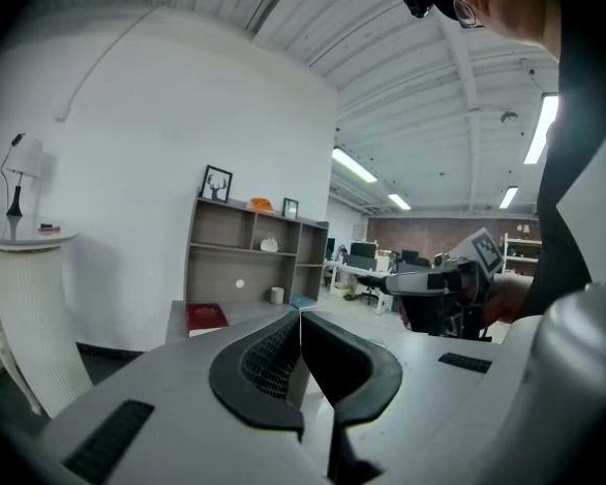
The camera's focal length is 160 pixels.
1. Determine whether the spot at pixel x=338, y=144 is located at a distance greater than 100cm from the camera.
1. No
2. Yes
2. Yes
2. Depth-wise, the spot at pixel x=259, y=240 or the spot at pixel x=304, y=294: which comes first?
1. the spot at pixel x=304, y=294
2. the spot at pixel x=259, y=240
2. the spot at pixel x=259, y=240
3. What is the depth value of the spot at pixel x=226, y=206?
1. 41cm
2. 129cm
3. 72cm
3. 72cm
4. Depth to the spot at pixel x=350, y=207, please.
1. 274cm
2. 148cm
3. 507cm
4. 80cm
3. 507cm
5. camera to the spot at pixel x=297, y=155 distance pls
1. 48cm
2. 32cm
3. 108cm
4. 72cm
3. 108cm
6. Please tell me the depth of the spot at pixel x=323, y=131 as seen from the camera.
1. 434cm
2. 122cm
3. 230cm
2. 122cm
